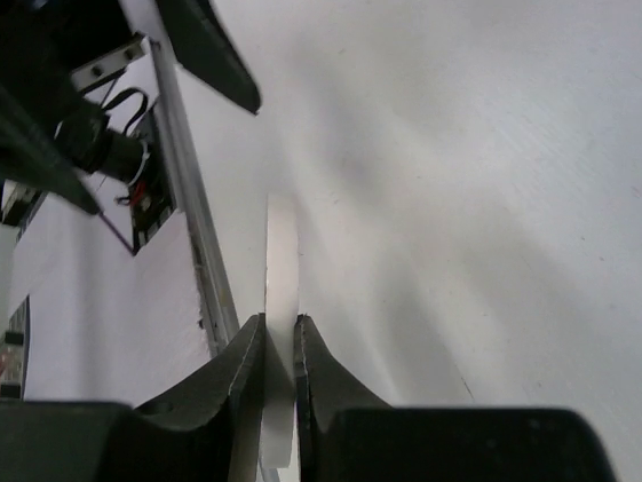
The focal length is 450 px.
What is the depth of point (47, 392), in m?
0.69
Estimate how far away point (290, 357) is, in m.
0.13
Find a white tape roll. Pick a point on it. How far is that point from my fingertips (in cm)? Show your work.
Where the fingertips would meet: at (282, 326), depth ≈ 14.9 cm
White tape roll: at (282, 255), depth ≈ 14.3 cm
Ahead = object depth − fingertip depth = 14.3 − 14.9 = -0.6 cm
Right of the fingertips ≈ 0.0 cm
Down from the fingertips ≈ -2.3 cm
Straight-line distance = √(ahead² + right² + down²) = √((-0.6)² + 0.0² + (-2.3)²) = 2.4 cm
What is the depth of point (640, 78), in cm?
22.2
